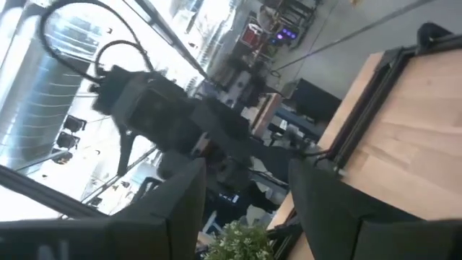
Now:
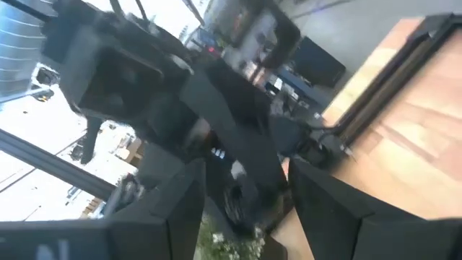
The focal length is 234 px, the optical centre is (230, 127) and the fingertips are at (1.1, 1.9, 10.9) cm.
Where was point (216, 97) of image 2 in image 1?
[213, 118]
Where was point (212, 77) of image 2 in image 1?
[210, 106]
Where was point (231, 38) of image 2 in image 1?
[223, 85]
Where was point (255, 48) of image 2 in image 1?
[237, 91]
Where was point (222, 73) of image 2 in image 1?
[215, 104]
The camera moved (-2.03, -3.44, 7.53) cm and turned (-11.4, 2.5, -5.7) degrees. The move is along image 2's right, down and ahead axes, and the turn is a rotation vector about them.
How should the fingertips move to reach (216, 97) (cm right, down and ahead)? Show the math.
Match in image 1: (213, 118)
Lens distortion: small
With the camera's turn undone = (213, 118) rotated by (11.4, -2.5, 5.7) degrees = (205, 68)
Shift in y = 68 - 97 = -29 px
Pixels from centre = 68 - 127 = -59 px
Depth = (focal length × move down - pixels from centre × move ahead) / shift = (234 × (-3.44) - (-59) × 7.53) / (-29) = (-804.96 - (-444.27)) / (-29) = -360.69 / (-29) = 12.4 cm
Right of the camera = (x - centre x) × depth / focal length = (216 - 230) × 12.4 / 234 = -0.7 cm
Down from the camera = (y - centre y) × depth / focal length = (97 - 127) × 12.4 / 234 = -1.6 cm
Offset = (right, down, depth) - fingertips = (-0.7, -1.6, 12.4) - (1.1, 1.9, 10.9) = (-1.8, -3.5, 1.5) cm
Between the fingers? no
